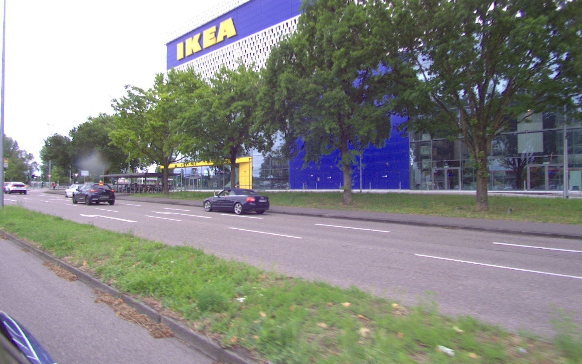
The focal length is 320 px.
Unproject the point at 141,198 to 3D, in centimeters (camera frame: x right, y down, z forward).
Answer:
(-1686, 180, 3595)

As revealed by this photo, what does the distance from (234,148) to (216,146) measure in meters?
3.97

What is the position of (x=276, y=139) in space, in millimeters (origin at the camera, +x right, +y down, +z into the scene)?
(-968, -2672, 20694)

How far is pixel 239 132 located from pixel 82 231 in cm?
2075

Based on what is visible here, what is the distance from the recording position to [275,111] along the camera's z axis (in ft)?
68.4

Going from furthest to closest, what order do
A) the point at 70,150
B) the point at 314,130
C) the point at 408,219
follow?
the point at 70,150 → the point at 314,130 → the point at 408,219

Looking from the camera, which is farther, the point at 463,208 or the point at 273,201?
the point at 463,208

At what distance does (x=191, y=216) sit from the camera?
1601 cm

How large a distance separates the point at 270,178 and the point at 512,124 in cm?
3370

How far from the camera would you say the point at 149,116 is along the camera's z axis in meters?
35.7

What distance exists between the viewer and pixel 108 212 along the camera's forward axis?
661 inches

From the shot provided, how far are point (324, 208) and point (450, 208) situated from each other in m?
7.29

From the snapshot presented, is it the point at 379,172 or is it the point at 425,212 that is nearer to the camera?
the point at 425,212

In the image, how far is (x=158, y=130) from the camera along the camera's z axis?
34.4m

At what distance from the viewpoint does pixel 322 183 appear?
42.5m

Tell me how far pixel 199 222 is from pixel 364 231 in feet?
21.0

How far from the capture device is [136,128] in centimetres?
3367

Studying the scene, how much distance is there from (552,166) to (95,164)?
56.5 meters

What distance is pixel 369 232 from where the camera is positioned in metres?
11.0

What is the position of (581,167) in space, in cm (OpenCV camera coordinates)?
(2389, -119, 2740)

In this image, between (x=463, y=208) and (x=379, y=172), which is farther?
(x=379, y=172)

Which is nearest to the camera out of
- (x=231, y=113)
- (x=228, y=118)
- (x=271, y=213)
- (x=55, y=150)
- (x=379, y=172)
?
(x=271, y=213)

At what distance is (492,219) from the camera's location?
14.9 m
